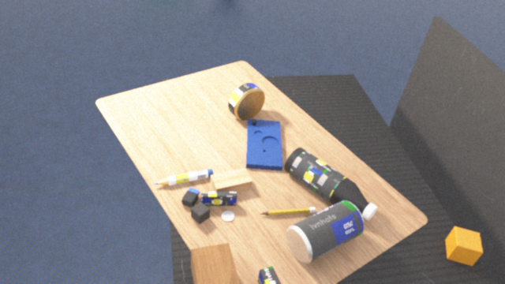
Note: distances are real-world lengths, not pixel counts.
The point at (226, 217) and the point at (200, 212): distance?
about 52 millimeters
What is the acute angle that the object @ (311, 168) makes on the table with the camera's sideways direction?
about 44 degrees
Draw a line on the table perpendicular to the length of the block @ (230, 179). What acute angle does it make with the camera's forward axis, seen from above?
about 22 degrees
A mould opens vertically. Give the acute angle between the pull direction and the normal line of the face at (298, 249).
about 90 degrees
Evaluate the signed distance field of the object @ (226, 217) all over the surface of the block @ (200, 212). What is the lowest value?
about 21 millimeters
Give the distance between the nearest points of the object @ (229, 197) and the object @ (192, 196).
about 6 millimeters
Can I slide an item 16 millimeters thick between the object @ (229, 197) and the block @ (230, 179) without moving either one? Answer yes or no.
no
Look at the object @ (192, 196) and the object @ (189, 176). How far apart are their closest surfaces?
about 24 millimeters
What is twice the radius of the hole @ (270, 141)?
about 36 millimeters
